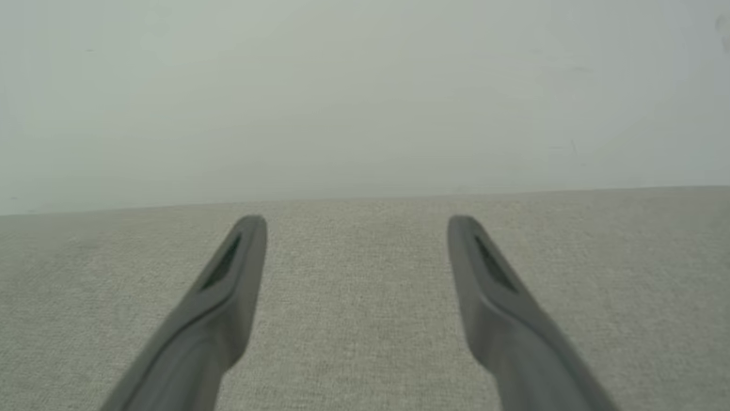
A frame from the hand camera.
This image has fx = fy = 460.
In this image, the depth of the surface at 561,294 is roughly 30.1cm.
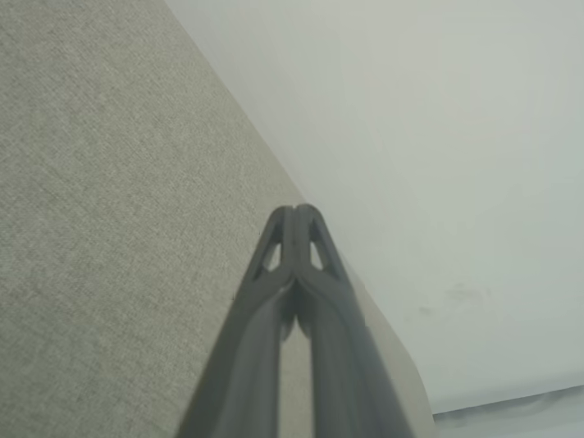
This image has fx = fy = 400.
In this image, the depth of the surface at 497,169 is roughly 67.2cm.
